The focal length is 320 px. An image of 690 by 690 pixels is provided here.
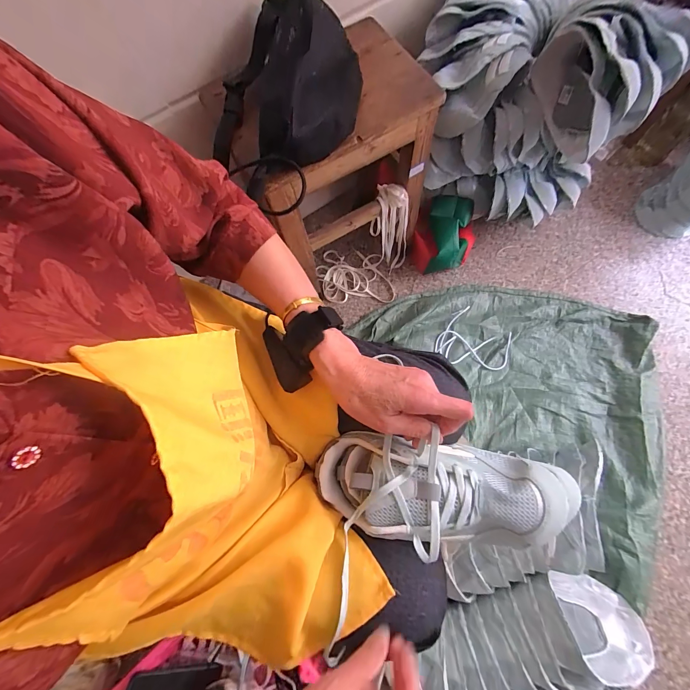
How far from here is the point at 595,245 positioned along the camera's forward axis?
33.18 inches

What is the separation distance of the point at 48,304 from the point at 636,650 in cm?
93.3

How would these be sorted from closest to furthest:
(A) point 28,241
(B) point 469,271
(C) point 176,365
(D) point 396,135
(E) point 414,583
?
1. (A) point 28,241
2. (C) point 176,365
3. (E) point 414,583
4. (D) point 396,135
5. (B) point 469,271

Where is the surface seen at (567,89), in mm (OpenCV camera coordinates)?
(404, -460, 586)

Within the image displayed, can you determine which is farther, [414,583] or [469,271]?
[469,271]

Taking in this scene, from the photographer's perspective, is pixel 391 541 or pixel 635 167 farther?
pixel 635 167

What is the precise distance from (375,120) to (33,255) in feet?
1.570

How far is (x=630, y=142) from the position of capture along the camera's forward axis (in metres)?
0.907

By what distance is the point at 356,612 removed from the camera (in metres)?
0.305

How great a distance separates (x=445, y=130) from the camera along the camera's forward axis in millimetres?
658

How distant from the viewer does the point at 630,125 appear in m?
0.536

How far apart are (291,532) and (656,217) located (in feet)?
3.597

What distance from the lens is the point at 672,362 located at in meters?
0.716

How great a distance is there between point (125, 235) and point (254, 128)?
36.7cm

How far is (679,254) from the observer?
78.6 cm

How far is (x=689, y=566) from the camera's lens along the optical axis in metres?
0.594

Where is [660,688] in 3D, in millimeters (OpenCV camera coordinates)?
(567, 618, 544)

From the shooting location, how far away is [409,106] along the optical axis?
19.56 inches

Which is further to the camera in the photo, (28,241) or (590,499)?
(590,499)

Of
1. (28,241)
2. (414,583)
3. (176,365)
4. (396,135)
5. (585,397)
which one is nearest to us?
(28,241)

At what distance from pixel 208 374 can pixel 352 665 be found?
0.269 metres

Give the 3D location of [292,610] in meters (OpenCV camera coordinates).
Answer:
(-0.048, 0.250, 0.298)

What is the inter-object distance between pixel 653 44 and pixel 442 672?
102.7 centimetres
